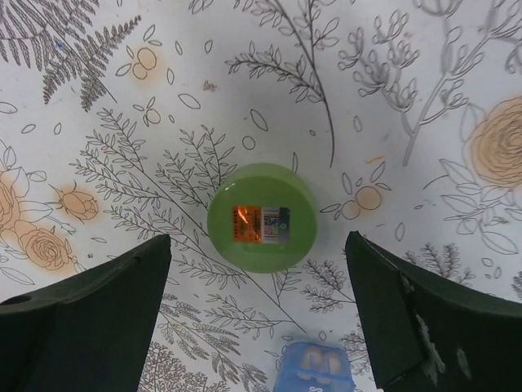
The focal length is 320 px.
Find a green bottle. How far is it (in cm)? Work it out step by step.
Location: (262, 222)
Edge pixels: (207, 218), (316, 218)
Span in the image = 316 - 207 = 109 px
Physical span ≈ 4.8 cm
Depth = focal length * physical span / span in the image = 320 * 4.8 / 109 = 14.1 cm
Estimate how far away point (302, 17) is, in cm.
12.5
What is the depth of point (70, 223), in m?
0.17
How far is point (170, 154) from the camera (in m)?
0.15
